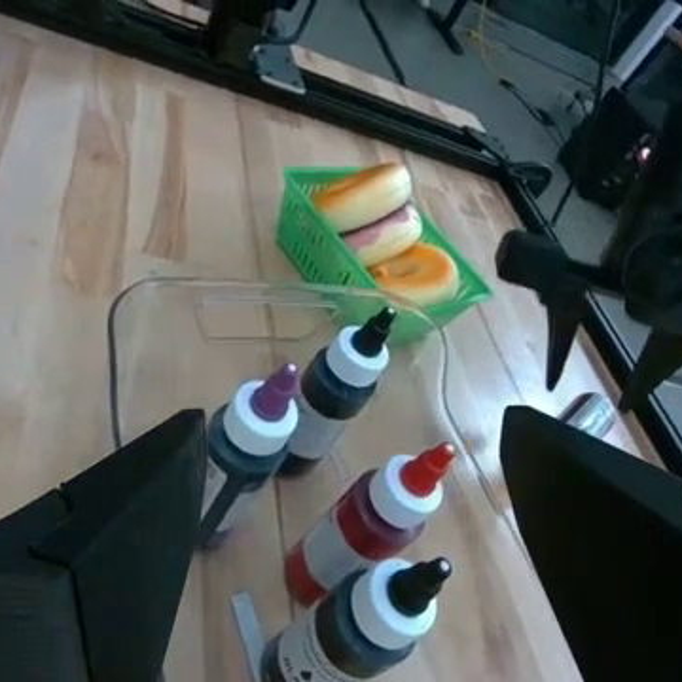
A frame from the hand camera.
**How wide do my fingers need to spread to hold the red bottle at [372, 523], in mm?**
Close to 32 millimeters.

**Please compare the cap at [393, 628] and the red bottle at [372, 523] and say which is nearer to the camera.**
The cap is nearer the lens.

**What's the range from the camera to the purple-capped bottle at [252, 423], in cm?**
Estimated at 23.9 centimeters.

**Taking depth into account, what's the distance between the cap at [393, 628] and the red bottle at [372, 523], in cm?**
4.9 centimeters

